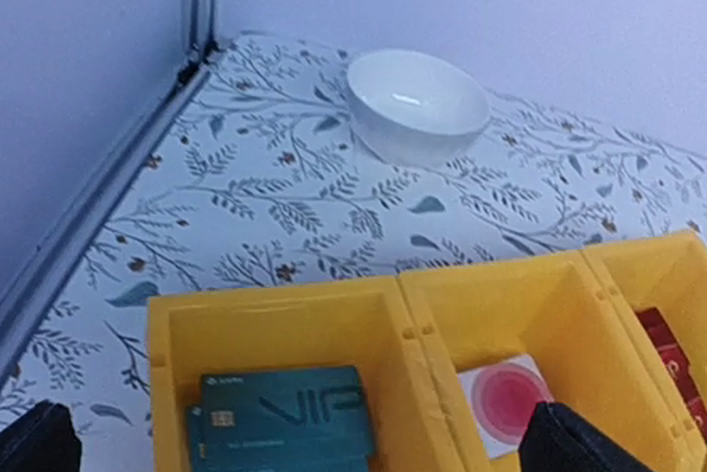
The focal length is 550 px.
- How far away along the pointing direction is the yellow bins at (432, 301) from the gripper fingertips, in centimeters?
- Roughly 15.0 centimeters
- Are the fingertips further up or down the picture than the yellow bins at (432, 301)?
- Down
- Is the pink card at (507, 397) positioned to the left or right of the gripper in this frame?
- Right
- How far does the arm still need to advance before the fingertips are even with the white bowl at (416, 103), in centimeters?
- Roughly 37.9 centimeters
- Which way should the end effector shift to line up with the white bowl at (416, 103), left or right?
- Right
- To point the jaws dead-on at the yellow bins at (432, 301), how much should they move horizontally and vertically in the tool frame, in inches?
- Right 2.7 inches, down 3.6 inches
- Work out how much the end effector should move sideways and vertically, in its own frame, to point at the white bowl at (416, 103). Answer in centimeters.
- Right 10.0 centimeters, down 6.3 centimeters
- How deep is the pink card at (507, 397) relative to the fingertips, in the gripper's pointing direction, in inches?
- Roughly 5.2 inches
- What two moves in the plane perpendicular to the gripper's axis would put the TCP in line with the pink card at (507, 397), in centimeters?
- Right 11.8 centimeters, down 15.1 centimeters
